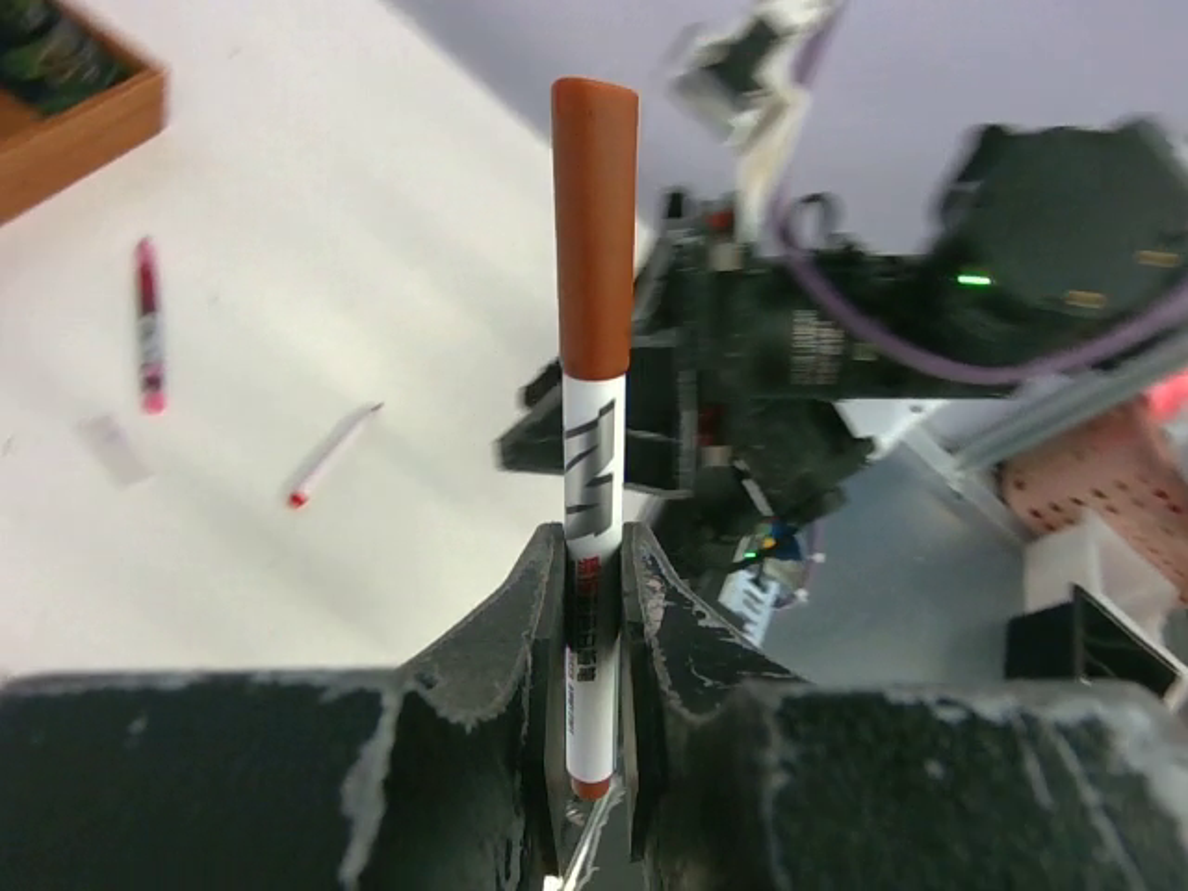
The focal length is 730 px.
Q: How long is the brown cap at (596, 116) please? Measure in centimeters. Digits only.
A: 4.1
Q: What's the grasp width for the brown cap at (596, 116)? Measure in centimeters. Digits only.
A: 1.1
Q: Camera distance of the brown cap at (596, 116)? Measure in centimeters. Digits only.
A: 9.5
